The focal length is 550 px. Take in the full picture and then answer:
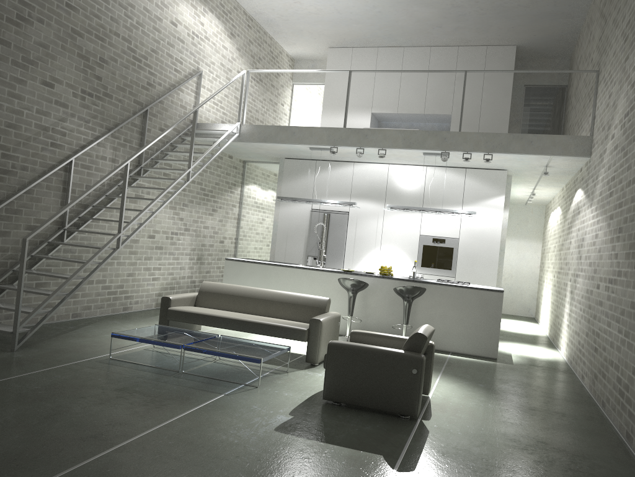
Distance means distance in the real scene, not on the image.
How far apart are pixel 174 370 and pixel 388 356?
2.13 metres

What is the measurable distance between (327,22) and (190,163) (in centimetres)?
521

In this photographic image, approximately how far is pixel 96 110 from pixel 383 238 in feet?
17.5

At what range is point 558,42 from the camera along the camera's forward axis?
11.3 metres

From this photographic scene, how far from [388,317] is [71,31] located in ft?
19.0

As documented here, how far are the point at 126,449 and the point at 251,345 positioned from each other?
238 cm

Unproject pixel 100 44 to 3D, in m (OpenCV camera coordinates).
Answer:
(-2.94, -2.63, 7.46)

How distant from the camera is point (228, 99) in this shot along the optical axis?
36.0 feet

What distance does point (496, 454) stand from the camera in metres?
3.92

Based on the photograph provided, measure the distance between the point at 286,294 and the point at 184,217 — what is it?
3.64 m

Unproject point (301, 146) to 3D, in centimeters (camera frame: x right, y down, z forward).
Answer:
(-27, -158, 942)

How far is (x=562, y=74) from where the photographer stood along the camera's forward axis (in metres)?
12.1

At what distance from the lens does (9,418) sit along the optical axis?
3657mm

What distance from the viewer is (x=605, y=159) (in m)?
6.72

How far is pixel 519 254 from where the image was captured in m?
14.9

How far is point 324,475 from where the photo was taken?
129 inches

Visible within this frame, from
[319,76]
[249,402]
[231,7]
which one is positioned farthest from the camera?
[319,76]

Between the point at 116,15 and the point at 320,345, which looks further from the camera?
the point at 116,15

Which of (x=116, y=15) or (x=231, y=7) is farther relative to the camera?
(x=231, y=7)

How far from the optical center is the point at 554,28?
1071 cm

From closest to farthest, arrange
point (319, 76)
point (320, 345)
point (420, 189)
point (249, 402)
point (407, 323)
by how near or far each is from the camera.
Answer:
point (249, 402), point (320, 345), point (407, 323), point (420, 189), point (319, 76)

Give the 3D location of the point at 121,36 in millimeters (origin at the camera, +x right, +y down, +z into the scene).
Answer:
(-2790, -2870, 7843)

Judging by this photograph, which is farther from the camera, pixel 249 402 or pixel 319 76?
pixel 319 76
